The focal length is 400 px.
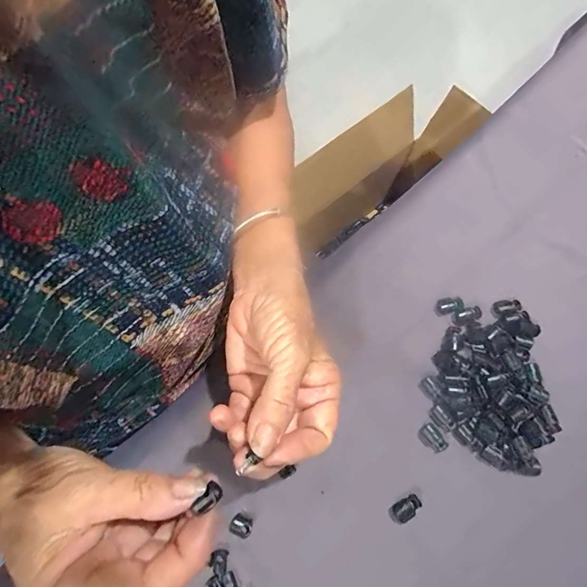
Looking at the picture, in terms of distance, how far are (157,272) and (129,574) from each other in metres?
0.155

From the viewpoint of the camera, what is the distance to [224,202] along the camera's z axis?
0.268m

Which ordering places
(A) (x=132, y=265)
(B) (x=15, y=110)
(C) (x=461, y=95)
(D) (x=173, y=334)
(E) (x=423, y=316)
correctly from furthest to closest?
(C) (x=461, y=95) > (E) (x=423, y=316) > (D) (x=173, y=334) > (A) (x=132, y=265) > (B) (x=15, y=110)

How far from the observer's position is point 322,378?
24.9 cm

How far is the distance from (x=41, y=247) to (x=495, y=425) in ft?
1.043

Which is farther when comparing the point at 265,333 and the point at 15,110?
the point at 265,333

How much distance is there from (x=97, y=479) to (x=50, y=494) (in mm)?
19

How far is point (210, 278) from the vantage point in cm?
26.9

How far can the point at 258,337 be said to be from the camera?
236 millimetres

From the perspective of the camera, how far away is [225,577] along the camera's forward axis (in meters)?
0.274

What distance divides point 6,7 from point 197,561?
233 mm

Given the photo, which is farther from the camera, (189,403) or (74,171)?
(189,403)

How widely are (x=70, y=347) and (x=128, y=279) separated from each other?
6.0 centimetres

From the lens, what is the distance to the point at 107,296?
24.8 cm

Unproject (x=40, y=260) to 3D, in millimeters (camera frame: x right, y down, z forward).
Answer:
(-130, -17, 203)

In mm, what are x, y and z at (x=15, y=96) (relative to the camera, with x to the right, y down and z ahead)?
(-106, -75, 150)

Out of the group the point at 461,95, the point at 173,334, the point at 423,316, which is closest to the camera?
the point at 173,334

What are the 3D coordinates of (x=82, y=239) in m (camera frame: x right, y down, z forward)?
(-0.110, -0.028, 0.206)

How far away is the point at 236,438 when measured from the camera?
21.8 centimetres

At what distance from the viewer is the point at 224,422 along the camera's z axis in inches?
8.86

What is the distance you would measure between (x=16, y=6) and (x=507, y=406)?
0.358m

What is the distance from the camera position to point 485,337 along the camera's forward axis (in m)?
0.322

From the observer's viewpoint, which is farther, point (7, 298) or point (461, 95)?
point (461, 95)
